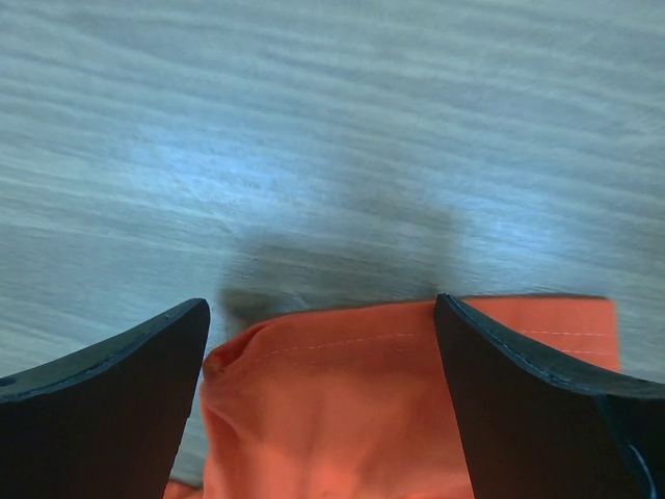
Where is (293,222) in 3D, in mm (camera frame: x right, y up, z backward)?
(-16, 12, -163)

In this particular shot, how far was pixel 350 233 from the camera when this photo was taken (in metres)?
0.162

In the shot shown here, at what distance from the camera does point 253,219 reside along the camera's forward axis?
0.539 ft

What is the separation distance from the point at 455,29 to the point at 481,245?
0.081 m

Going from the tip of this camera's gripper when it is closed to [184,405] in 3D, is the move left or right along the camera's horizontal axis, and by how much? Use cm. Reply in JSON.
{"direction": "left", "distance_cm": 4.0}

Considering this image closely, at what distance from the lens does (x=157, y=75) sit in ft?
0.522

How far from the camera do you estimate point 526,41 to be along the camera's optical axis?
5.86 inches

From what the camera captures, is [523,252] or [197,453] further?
[197,453]

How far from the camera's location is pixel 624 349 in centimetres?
16.1

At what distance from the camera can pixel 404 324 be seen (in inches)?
6.36

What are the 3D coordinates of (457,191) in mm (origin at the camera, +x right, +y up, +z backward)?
(47, 23, -158)

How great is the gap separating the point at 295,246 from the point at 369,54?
7.8cm

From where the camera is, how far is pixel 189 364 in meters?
0.129

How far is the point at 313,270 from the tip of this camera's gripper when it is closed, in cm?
2.1

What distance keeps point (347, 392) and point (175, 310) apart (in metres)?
0.075

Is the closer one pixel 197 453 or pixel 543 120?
pixel 543 120

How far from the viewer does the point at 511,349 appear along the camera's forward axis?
0.301ft

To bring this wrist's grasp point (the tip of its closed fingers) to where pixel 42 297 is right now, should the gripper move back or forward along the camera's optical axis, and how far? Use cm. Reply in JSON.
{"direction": "forward", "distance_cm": 2.5}

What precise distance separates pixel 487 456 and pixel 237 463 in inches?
4.18

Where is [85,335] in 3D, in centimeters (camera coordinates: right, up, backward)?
(-10.7, -3.6, -17.6)

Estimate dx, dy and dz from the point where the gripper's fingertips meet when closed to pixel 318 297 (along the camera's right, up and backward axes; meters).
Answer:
(-0.001, 0.001, -0.018)

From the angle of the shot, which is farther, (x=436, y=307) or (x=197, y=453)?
(x=197, y=453)

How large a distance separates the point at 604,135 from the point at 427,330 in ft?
0.323

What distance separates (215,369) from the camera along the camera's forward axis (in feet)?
0.515

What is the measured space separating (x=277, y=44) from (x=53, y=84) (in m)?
0.092
